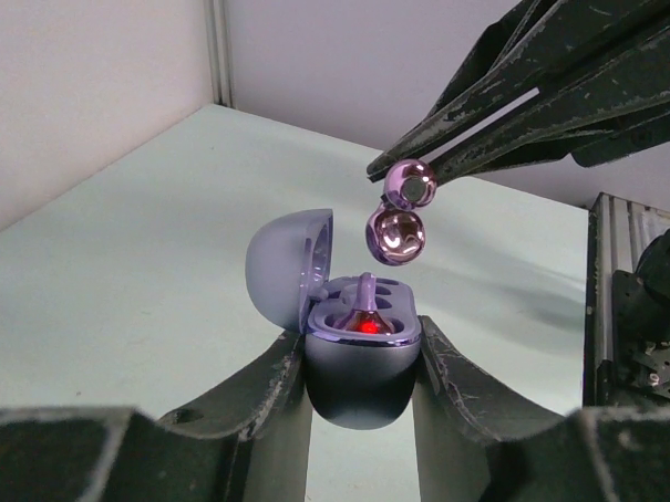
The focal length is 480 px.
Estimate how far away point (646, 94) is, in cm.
11.1
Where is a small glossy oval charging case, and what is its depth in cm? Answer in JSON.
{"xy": [357, 362], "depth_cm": 10.5}
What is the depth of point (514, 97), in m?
0.120
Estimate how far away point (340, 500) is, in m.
0.394
